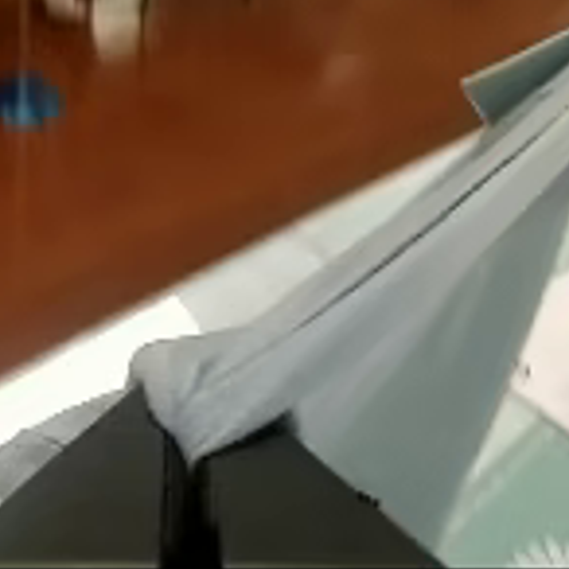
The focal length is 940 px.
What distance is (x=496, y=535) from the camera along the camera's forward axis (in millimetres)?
843

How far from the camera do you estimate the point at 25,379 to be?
0.901 meters

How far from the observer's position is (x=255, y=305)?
1.059 meters

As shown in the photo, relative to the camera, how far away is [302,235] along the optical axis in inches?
46.24

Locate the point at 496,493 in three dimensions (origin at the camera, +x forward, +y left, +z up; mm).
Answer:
(879, -192, -190)

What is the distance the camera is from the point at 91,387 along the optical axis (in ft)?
2.999

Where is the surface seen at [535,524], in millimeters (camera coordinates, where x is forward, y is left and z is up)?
(861, -222, -213)

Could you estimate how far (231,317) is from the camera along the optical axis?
1.036 m

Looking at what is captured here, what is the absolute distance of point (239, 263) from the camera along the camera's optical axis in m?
1.109

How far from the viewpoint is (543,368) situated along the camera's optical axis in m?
1.026

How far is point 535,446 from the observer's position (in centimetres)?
93.3
